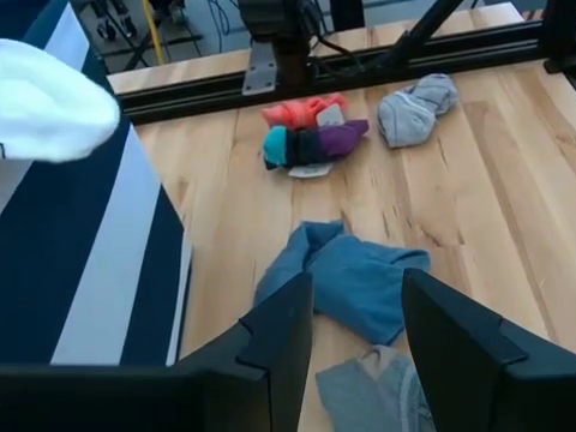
Operator: Would the grey fabric @ [419, 102] have to move leftward in the picture to reach its centre?
Robot: yes
Operator: After mirroring the image left-to-right, is the white garment @ [25, 108] on the left or right side?
Robot: right
